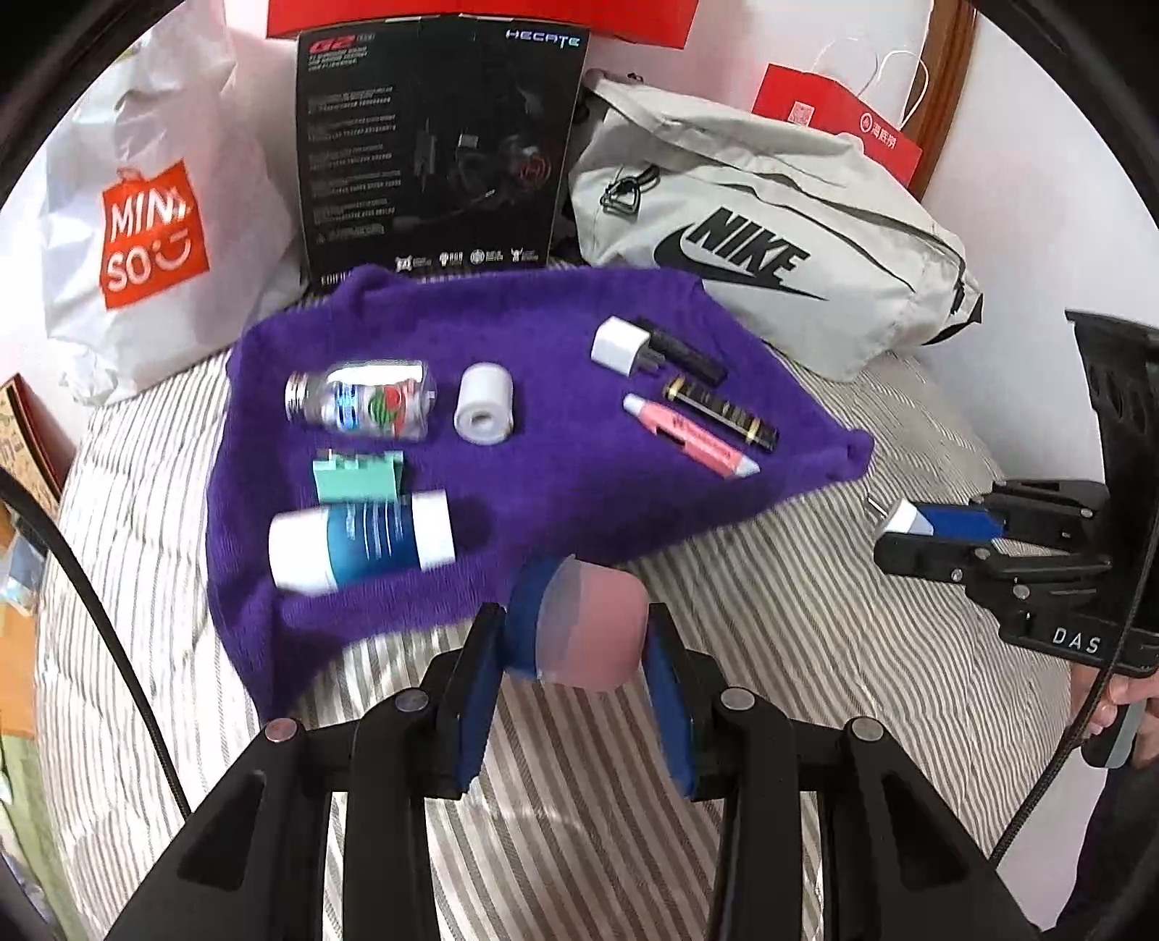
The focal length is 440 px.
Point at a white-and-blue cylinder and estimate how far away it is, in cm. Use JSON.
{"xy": [363, 540], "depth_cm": 15.1}
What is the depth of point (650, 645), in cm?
10.7
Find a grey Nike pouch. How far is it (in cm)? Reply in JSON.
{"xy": [768, 239], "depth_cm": 28.1}
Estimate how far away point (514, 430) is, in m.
0.238
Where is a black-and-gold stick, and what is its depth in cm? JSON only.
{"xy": [721, 411], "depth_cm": 26.3}
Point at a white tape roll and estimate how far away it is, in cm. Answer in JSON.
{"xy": [484, 404], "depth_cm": 21.5}
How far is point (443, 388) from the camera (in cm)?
24.8
